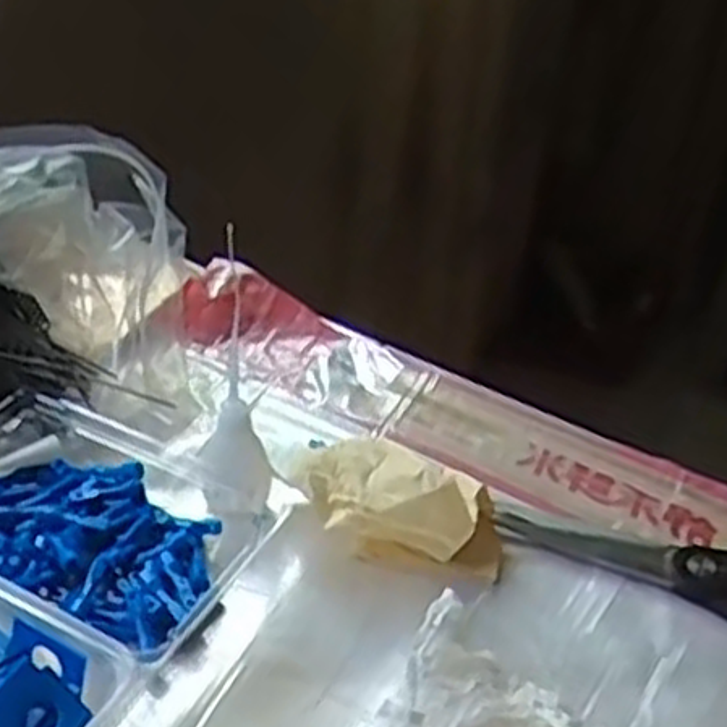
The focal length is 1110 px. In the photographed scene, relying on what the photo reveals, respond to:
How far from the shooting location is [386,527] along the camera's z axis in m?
0.537

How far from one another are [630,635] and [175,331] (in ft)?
1.029

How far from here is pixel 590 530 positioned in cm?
58.8

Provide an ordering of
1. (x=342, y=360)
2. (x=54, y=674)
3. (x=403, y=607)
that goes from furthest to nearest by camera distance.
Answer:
(x=342, y=360) → (x=403, y=607) → (x=54, y=674)

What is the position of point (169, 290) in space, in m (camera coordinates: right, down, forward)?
(-0.122, -0.046, 0.698)

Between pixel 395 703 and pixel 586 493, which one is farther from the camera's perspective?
pixel 586 493

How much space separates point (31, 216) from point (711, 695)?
46.1 centimetres

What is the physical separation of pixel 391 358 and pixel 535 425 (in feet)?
0.319

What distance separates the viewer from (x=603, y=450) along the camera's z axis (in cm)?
64.6

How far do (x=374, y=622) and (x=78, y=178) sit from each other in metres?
0.332

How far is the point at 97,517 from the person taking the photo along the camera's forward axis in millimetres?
542

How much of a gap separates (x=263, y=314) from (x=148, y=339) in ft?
0.304

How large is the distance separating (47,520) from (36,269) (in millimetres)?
189

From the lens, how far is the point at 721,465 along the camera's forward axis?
226.0cm

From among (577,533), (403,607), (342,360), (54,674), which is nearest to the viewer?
(54,674)

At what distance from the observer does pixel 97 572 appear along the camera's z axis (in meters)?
0.520

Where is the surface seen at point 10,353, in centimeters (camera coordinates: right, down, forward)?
(-19.4, -0.5, 60.2)

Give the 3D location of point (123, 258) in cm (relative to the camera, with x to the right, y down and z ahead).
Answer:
(-14.6, -6.4, 67.7)

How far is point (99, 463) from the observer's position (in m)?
0.579

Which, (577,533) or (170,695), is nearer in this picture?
(170,695)

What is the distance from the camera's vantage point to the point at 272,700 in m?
0.482

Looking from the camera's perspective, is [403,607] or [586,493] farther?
[586,493]

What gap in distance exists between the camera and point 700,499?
621mm
